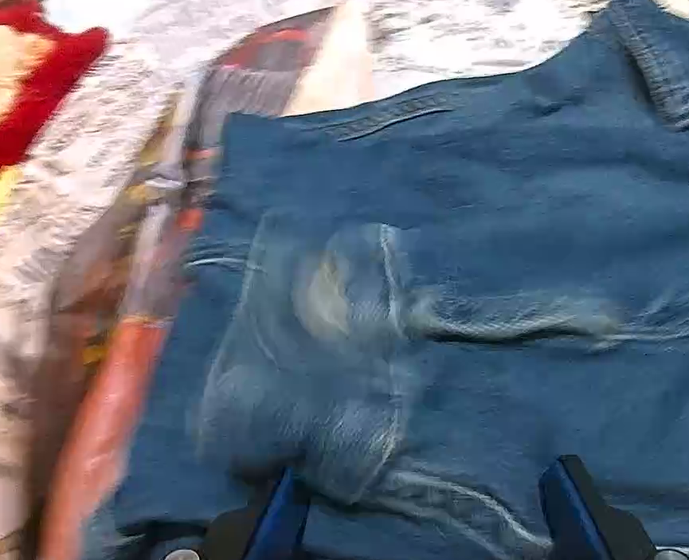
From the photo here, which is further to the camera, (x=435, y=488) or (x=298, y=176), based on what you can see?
(x=298, y=176)

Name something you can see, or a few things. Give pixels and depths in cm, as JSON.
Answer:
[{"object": "denim jacket", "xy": [581, 276], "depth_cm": 15.3}, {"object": "printed bedspread", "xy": [342, 13], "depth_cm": 28.5}]

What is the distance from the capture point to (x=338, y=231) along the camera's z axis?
0.187 meters

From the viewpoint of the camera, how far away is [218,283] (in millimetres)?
185

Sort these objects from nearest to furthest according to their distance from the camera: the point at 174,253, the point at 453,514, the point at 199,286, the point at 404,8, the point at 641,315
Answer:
the point at 453,514
the point at 641,315
the point at 199,286
the point at 174,253
the point at 404,8

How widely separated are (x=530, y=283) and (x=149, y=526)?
0.472 feet

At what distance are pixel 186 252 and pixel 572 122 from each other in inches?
7.18

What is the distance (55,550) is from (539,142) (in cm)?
26.1

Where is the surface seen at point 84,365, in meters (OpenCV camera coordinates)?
(-0.119, 0.034, 0.197)

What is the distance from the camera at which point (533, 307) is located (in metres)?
0.145

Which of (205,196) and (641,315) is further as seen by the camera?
(205,196)

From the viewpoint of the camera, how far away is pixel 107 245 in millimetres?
220

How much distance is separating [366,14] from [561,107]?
0.147 m

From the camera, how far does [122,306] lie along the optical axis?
0.678 ft

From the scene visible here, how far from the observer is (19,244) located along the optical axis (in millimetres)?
209

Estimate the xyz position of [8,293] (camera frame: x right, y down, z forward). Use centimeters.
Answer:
(-16.0, 0.0, 19.1)

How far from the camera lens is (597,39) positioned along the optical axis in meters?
0.206

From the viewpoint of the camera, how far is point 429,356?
0.142 m
